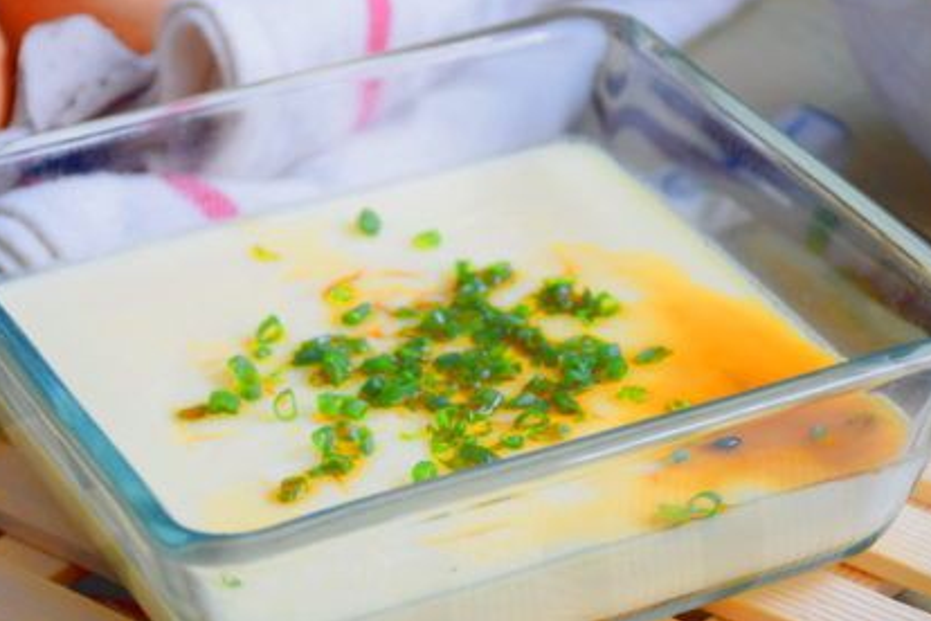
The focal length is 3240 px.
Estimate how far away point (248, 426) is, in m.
0.52
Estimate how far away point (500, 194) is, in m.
0.60
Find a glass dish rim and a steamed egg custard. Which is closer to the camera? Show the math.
Glass dish rim: pixel (475, 478), depth ≈ 47.0 cm
Steamed egg custard: pixel (441, 352), depth ≈ 54.6 cm
Comparison: 47.0 < 54.6
Closer to the camera: glass dish rim
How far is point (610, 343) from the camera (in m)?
0.55
